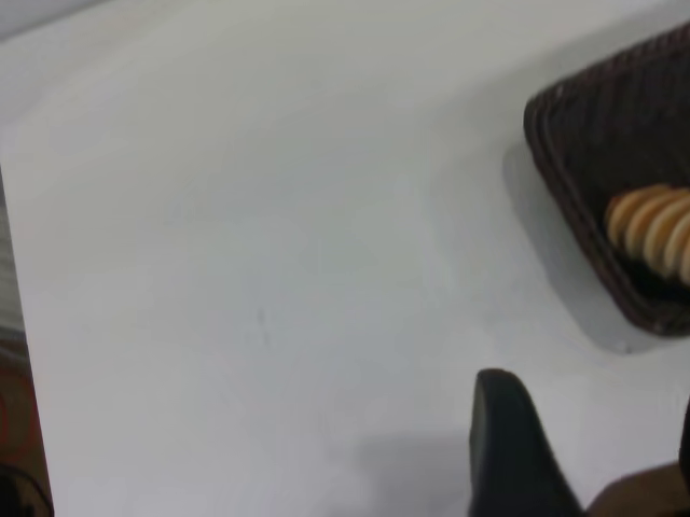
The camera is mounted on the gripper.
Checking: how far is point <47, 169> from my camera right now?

63.4 centimeters

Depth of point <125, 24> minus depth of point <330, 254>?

8.7 centimeters

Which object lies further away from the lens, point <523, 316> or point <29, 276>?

point <29, 276>

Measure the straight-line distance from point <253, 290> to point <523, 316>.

22.8 centimeters

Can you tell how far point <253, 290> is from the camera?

57.4 centimeters

